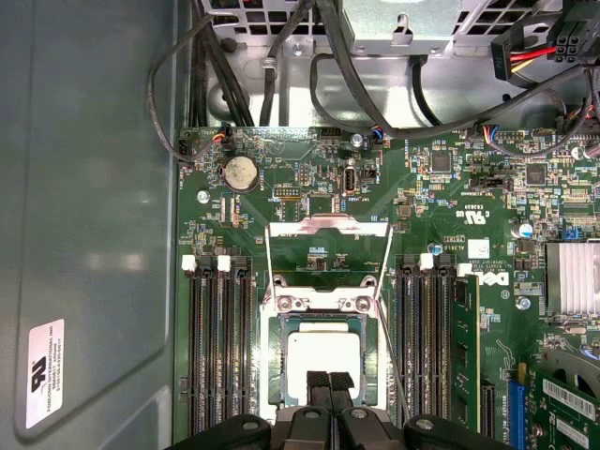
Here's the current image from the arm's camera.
Operator: From where this photo was taken, how far away is the spot at pixel (436, 82)?
Robot: Maybe 9.6 inches.
Operator: Distance of the spot at pixel (174, 58) from the lens?
Robot: I'd say 8.7 inches.
Operator: What depth would a depth sensor at the camera report for the spot at pixel (492, 419)?
Robot: Roughly 8.4 inches.
Operator: If I'm looking through this camera, how far away is the spot at pixel (338, 191)?
Robot: Estimated at 9.0 inches.
